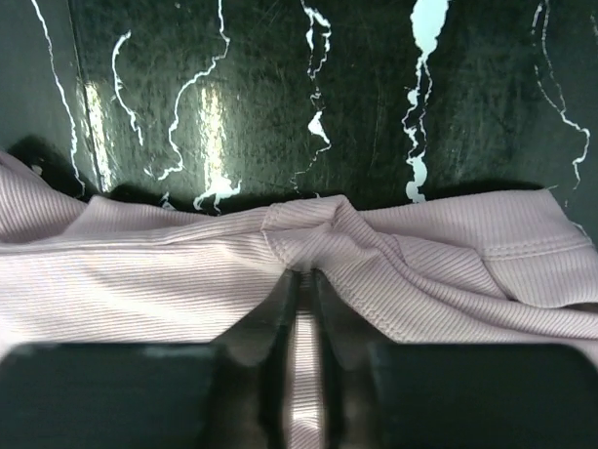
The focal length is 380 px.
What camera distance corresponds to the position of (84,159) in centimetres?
16.1

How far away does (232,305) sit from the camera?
0.466 ft

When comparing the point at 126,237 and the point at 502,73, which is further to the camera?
the point at 126,237

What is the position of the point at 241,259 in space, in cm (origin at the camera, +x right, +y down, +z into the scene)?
(-2.1, 1.3, 14.0)

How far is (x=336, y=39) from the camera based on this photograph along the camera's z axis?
12.8 cm

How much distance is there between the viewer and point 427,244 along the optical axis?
0.449 feet

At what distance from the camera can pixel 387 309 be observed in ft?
0.434

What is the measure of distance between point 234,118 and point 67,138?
0.237 ft

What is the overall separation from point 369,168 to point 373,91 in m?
0.028

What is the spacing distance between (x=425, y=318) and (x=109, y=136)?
140mm

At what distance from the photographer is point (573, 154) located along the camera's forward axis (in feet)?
0.430

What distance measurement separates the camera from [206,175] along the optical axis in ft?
0.510

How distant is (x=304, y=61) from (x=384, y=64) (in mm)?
27

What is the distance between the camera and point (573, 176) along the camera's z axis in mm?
134

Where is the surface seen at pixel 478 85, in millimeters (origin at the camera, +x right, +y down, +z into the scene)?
(60, -47, 127)

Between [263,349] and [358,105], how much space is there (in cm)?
9.5

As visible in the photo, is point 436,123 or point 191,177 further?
point 191,177

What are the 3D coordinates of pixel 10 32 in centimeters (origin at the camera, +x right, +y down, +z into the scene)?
(-10.7, -7.1, 14.4)

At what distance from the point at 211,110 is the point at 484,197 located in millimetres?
105

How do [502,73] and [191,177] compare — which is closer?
[502,73]

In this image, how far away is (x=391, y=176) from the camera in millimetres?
144
